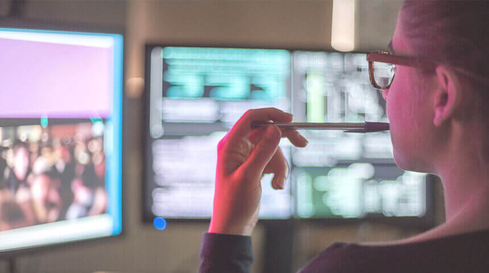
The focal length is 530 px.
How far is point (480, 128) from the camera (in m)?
0.46
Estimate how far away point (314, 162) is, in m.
0.91
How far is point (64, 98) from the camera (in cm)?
77.2
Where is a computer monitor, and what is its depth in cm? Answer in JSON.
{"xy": [284, 86], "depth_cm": 91.3}
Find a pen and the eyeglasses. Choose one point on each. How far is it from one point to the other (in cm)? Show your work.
Pen: at (327, 125), depth ≈ 59.6 cm
Eyeglasses: at (388, 65), depth ≈ 57.4 cm
Offset across the image ≈ 9.0 cm
Depth offset = 59.6 - 57.4 = 2.2 cm
Distance = √(offset across the image² + depth offset²) = √(9.0² + 2.2²) = 9.3 cm
